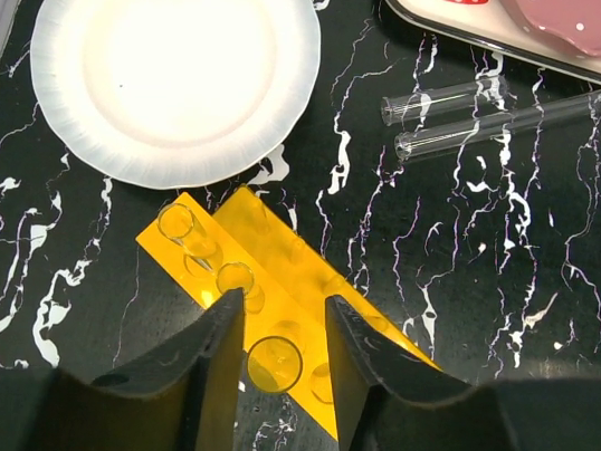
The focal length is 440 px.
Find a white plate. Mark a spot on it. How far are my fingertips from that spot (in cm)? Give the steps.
Where the fingertips would meet: pixel (287, 301), depth ~ 14.9 cm
White plate: pixel (173, 78), depth ~ 33.6 cm
Ahead = object depth - fingertip depth = 33.6 - 14.9 = 18.7 cm
Right of the fingertips ~ -9.1 cm
Down from the fingertips ~ -14.9 cm
Distance = sqrt(ahead**2 + right**2 + down**2) = sqrt(18.7**2 + (-9.1)**2 + (-14.9)**2) = 25.6 cm
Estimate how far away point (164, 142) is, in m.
0.318
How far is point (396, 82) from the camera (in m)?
0.350
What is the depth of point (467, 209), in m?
0.335
